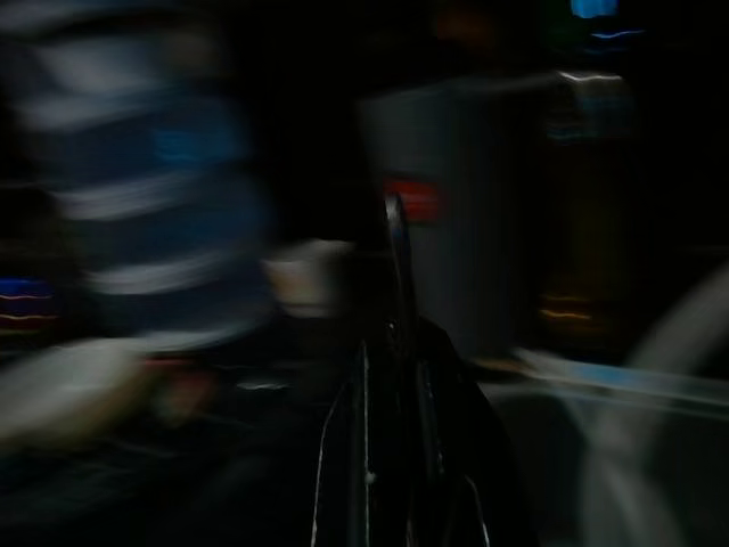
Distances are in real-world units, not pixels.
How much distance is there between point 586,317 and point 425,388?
0.369 meters

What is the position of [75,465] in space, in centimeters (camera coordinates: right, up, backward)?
(-23.4, -16.5, -37.6)

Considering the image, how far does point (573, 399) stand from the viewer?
0.376 m

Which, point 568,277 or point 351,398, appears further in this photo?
point 568,277

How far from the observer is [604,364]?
38.6cm

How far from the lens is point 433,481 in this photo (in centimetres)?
6.5

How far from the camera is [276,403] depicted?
42.0 centimetres

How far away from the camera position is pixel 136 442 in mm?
393

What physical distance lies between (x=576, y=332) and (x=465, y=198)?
0.166 m

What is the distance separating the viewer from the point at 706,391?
1.100 ft

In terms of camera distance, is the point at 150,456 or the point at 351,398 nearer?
the point at 351,398

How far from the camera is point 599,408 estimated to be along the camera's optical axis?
0.365m

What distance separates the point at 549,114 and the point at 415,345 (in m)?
0.317

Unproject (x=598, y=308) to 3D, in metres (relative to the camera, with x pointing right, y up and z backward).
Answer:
(0.201, -0.037, -0.388)

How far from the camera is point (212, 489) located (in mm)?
334

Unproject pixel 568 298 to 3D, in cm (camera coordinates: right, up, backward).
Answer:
(17.8, -2.9, -39.4)

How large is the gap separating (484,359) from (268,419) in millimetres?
197

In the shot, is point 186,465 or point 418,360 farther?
point 186,465

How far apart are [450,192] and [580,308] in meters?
0.159

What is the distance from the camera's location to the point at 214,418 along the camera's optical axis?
417mm

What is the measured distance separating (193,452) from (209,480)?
0.041 meters
